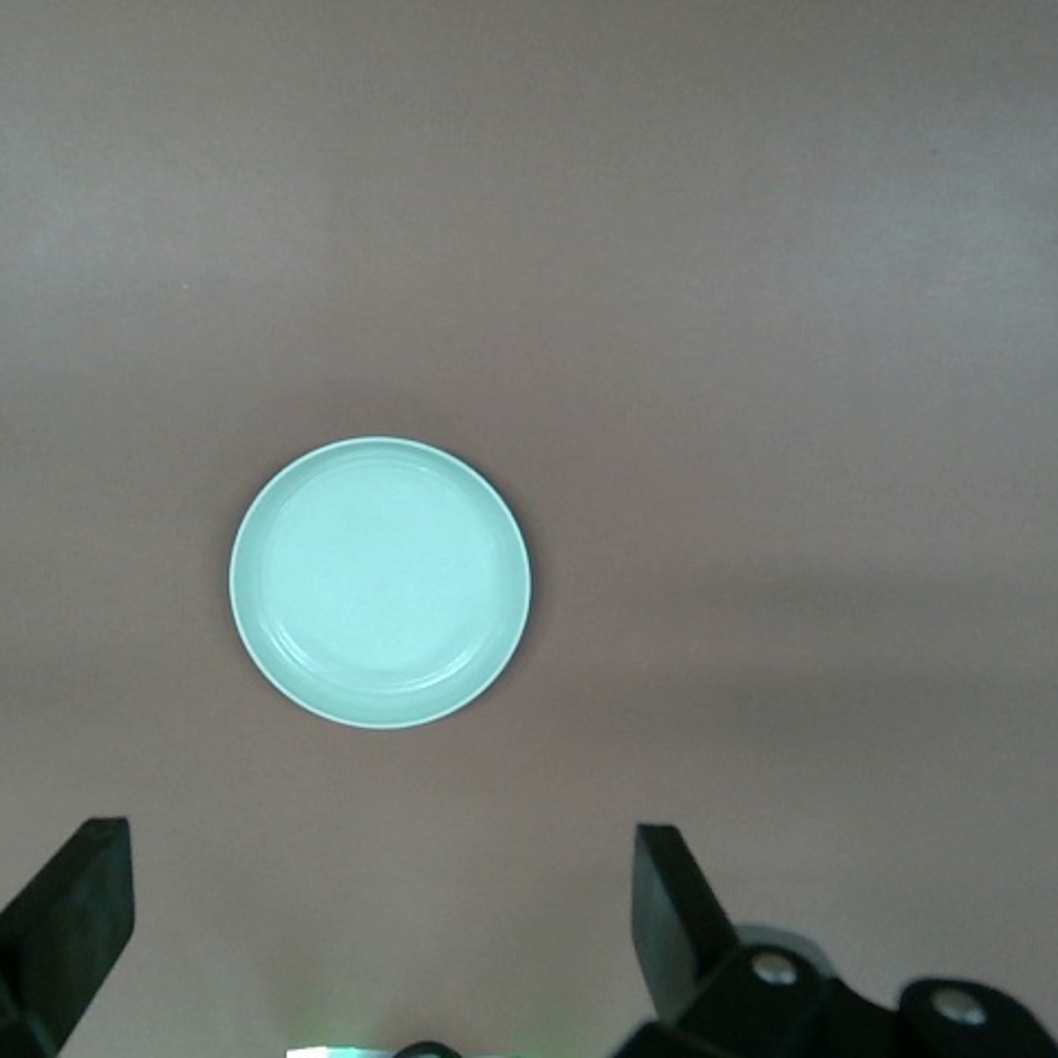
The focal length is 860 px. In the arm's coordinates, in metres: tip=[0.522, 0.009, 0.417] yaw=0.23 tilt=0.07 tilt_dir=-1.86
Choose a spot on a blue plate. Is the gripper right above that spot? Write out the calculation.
Blue plate: at (380, 563)
Spot straight below the gripper: (444, 514)
Offset right in the picture: about -0.044 m
Offset up in the picture: about -0.033 m
Picture right, in the arm's axes = (cos(yaw), sin(yaw)) = (cos(0.23), sin(0.23)) = (0.974, 0.228)
Picture up, in the arm's axes = (-sin(yaw), cos(yaw)) = (-0.228, 0.974)
Move = offset right * picture right + offset up * picture up = -0.044 * (0.974, 0.228) + (-0.033) * (-0.228, 0.974) = (-0.035, -0.042) m
Target = tip + move = (0.522, 0.009) + (-0.035, -0.042) = (0.487, -0.033) m
Distance to move = sqrt((-0.035)^2 + (-0.042)^2) = 0.055 m
Lined up (within 0.02 m)? 0.055 >= 0.02, so no
